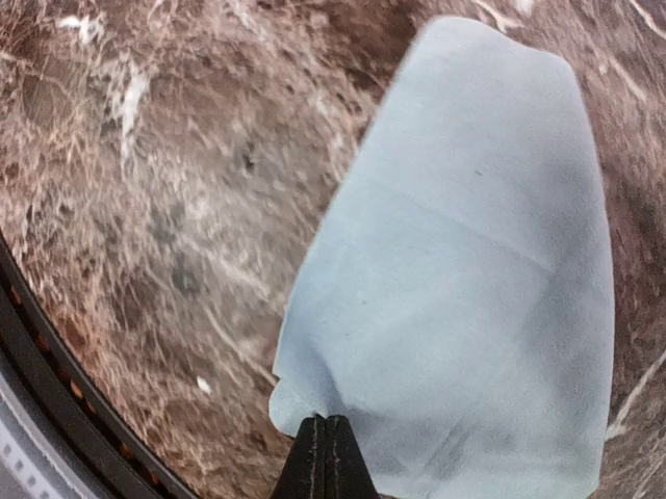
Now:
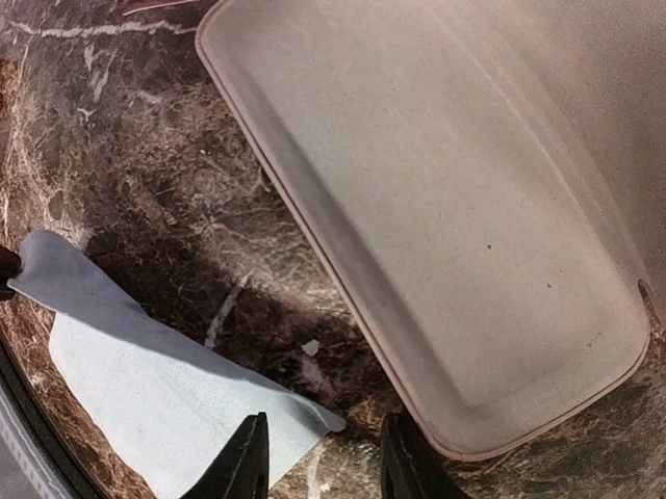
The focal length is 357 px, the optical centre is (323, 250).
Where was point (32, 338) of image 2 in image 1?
[196, 382]
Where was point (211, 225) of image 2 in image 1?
out of view
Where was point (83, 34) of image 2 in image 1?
out of view
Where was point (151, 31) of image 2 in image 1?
out of view
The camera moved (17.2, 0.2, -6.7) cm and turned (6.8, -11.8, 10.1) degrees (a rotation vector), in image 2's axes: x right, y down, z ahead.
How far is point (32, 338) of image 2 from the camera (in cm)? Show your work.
In image 1: (196, 382)
Lens distortion: too large to triangulate
Estimated depth ≈ 16.7 cm
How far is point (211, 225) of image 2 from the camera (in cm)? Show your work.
In image 1: out of view, so can't triangulate
Estimated depth ≈ 11.9 cm
